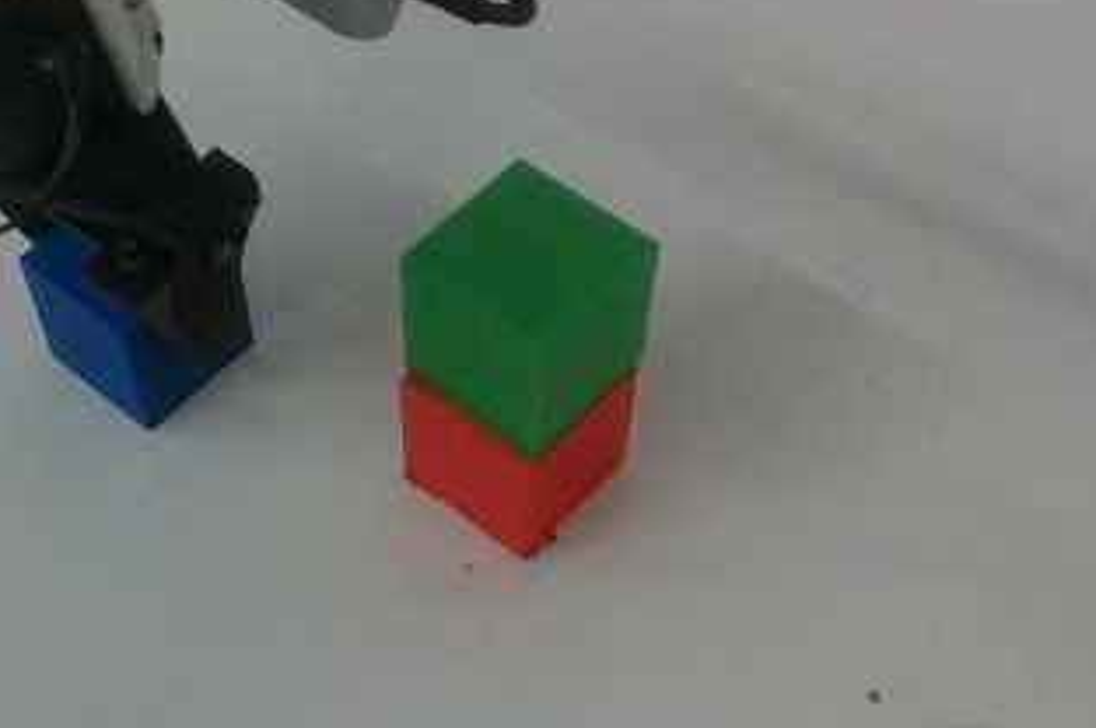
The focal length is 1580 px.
Would the green cube seen at x=530, y=274 go between two walls 10 centimetres apart?
Answer: Yes
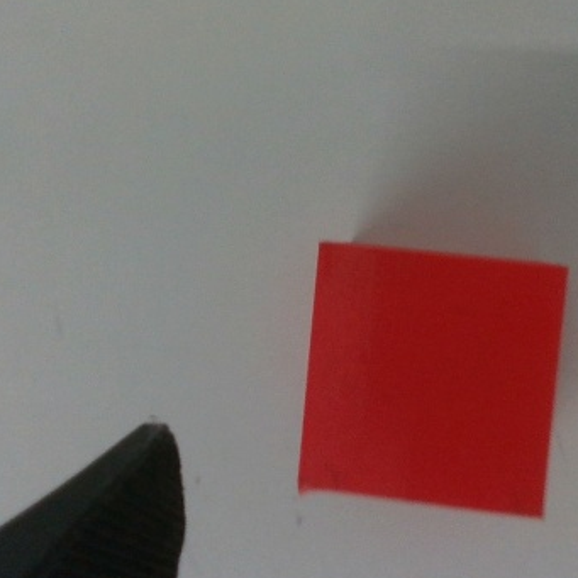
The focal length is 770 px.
Would the red cube go between two walls 8 centimetres apart?
Answer: Yes
